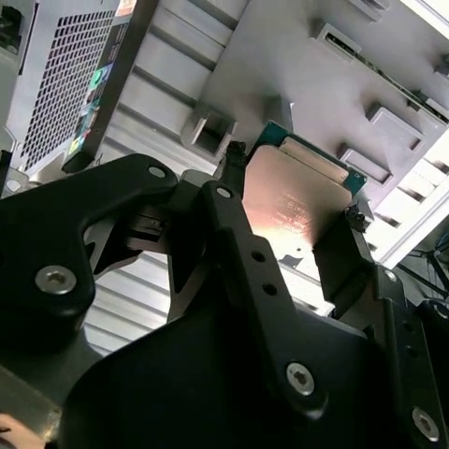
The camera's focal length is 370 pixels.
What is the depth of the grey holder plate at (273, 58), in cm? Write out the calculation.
Actual size ≈ 21.5 cm
Edges: (237, 28), (439, 135)
Size in pixels = √((439 − 237)² + (135 − 28)²) = 229 px
Distance = focal length × actual size / size in pixels = 370 × 21.5 / 229 = 34.7 cm
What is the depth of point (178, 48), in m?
0.330
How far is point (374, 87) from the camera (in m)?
0.337
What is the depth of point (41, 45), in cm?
18.6
